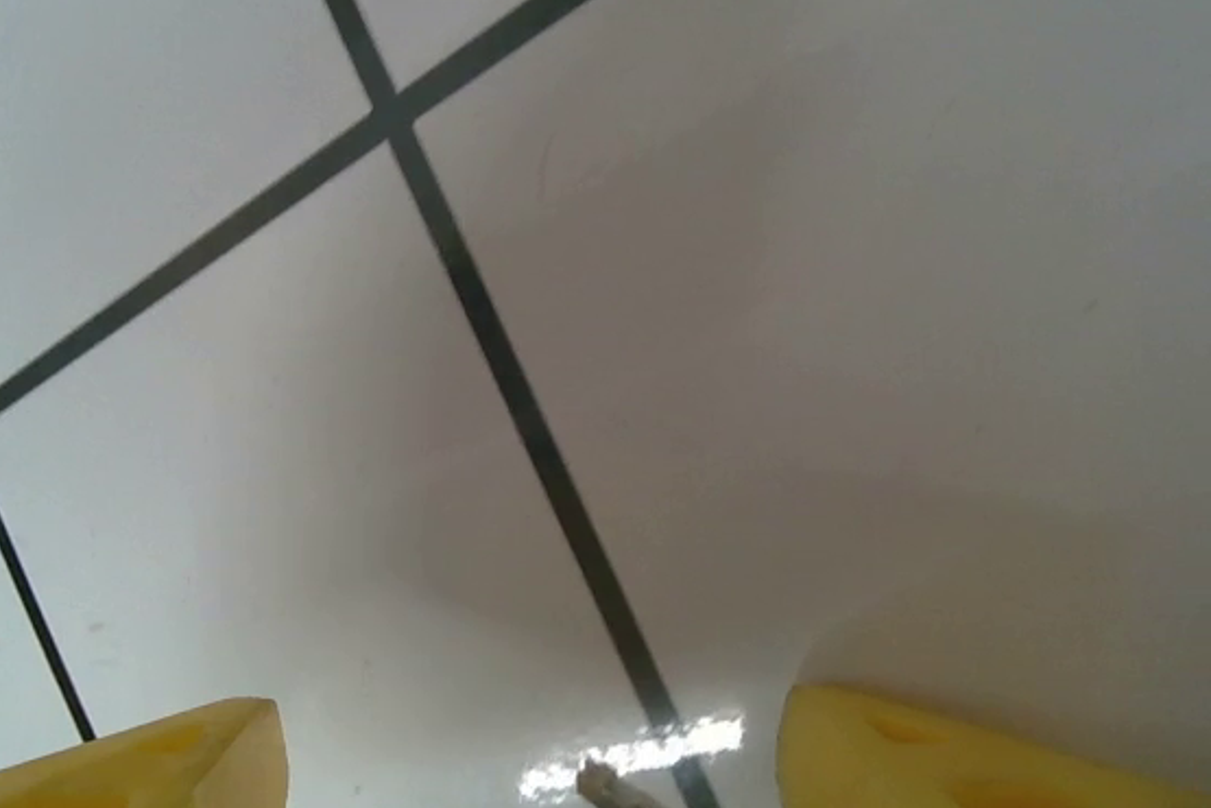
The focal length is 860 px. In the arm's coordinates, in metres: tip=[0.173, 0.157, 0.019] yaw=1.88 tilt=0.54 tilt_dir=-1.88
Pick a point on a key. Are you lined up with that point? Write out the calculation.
Key: pixel (640, 802)
Where the gripper would land: (569, 695)
Gap right in the image: about 0.009 m
Gap up in the image: about -0.012 m
Image right, in the arm's axes = (cos(yaw), sin(yaw)) = (cos(1.88), sin(1.88)) = (-0.304, 0.953)
Image up, in the arm's axes = (-sin(yaw), cos(yaw)) = (-0.953, -0.304)
Move = gap right * image right + gap up * image up = 0.009 * (-0.304, 0.953) + (-0.012) * (-0.953, -0.304) = (0.009, 0.012) m
New position = tip + move = (0.173, 0.157) + (0.009, 0.012) = (0.182, 0.169) m
Length of the move = sqrt(0.009^2 + 0.012^2) = 0.015 m
Lined up (within 0.02 m)? 0.015 < 0.02, so yes
